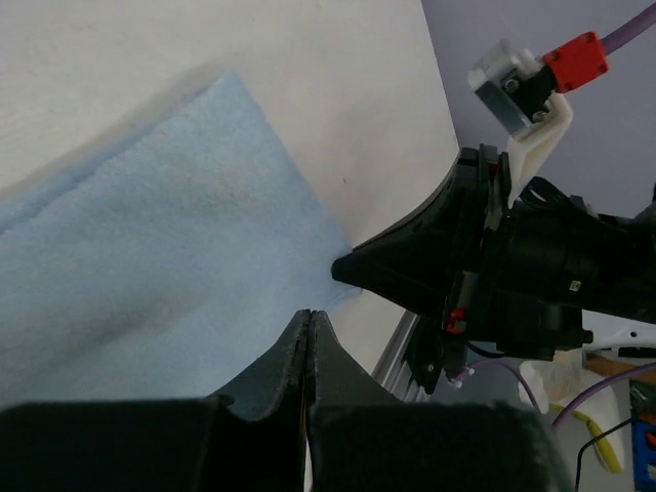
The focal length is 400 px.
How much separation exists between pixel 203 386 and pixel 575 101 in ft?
1.970

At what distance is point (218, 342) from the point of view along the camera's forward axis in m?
0.235

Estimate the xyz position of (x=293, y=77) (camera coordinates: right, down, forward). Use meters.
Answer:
(-0.031, -0.130, 0.302)

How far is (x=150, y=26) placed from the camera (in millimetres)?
210

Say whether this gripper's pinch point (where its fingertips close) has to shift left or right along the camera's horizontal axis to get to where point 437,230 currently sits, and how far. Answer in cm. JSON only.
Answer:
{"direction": "right", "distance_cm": 6.6}

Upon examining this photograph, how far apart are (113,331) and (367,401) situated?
0.529 feet

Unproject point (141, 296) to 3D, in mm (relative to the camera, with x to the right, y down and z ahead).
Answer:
(-96, 24, 197)

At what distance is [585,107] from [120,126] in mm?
597

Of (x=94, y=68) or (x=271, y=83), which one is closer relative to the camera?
(x=94, y=68)

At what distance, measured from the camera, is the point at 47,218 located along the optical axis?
168 mm

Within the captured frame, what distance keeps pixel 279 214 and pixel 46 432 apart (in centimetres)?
25.0

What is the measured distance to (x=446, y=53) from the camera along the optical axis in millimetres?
587

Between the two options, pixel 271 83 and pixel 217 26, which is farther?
pixel 271 83

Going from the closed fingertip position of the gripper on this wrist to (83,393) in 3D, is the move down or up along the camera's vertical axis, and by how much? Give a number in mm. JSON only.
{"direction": "down", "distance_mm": 40}

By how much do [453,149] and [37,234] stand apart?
1.727ft

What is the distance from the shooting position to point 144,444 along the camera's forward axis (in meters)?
0.031

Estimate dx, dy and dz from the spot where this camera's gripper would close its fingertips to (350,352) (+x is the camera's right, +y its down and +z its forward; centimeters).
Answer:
(2.1, 6.4, 19.6)

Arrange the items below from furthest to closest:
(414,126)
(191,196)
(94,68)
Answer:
(414,126) → (191,196) → (94,68)

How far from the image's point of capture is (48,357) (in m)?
0.166

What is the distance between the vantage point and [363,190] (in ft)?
1.226

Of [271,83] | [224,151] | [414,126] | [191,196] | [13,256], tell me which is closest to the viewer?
[13,256]

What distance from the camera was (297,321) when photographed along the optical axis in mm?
128

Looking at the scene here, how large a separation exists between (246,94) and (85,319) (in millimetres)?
167

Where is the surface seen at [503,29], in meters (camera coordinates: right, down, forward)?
(0.231, -0.301, 0.540)

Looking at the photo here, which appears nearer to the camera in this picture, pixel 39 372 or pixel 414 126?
pixel 39 372

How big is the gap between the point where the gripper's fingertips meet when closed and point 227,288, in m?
0.109

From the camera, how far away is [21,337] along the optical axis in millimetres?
159
